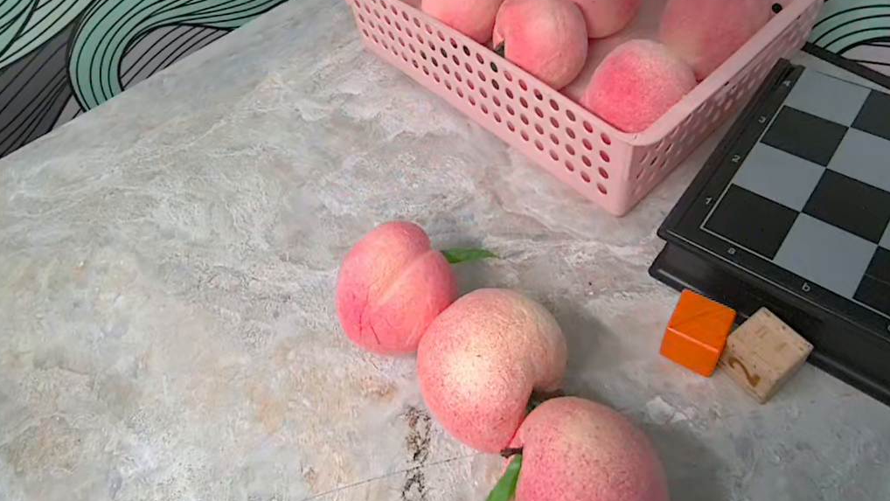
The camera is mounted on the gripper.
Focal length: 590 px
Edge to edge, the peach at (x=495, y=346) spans 8 centimeters.
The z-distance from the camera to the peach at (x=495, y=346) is 29 centimeters.
